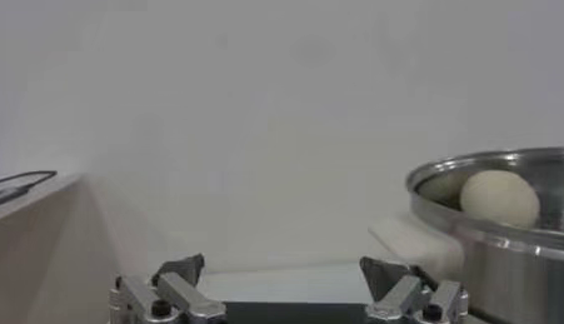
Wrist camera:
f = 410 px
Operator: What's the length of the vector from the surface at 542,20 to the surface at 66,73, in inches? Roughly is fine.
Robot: ~30 in
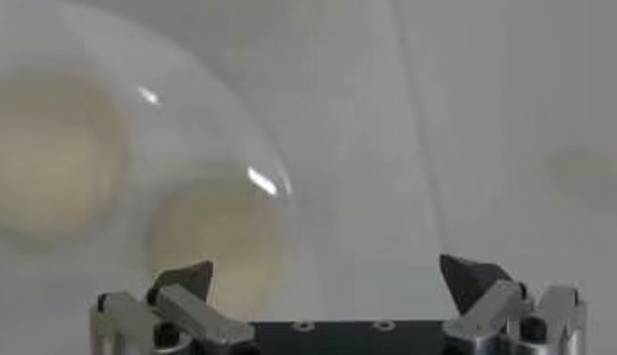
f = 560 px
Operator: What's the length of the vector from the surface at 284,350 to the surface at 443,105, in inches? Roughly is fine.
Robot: ~17 in
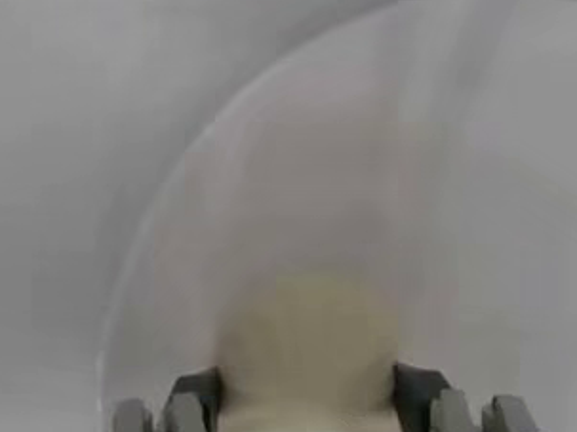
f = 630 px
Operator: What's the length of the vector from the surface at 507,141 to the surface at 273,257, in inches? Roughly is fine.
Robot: ~4 in
